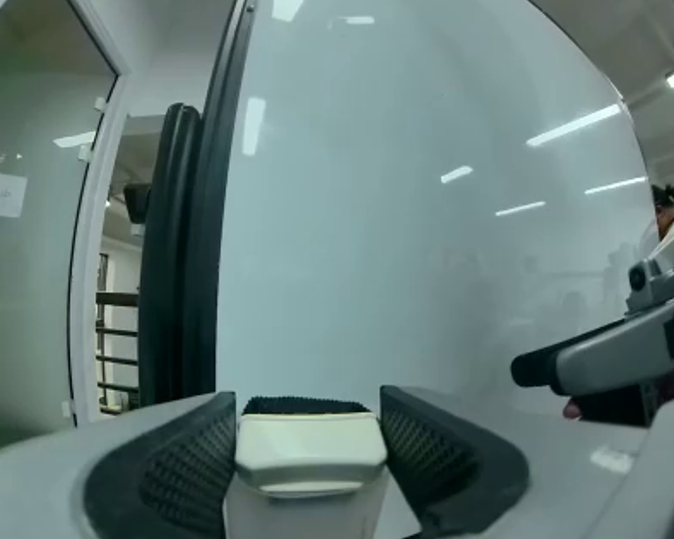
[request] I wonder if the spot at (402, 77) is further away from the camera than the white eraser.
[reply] Yes
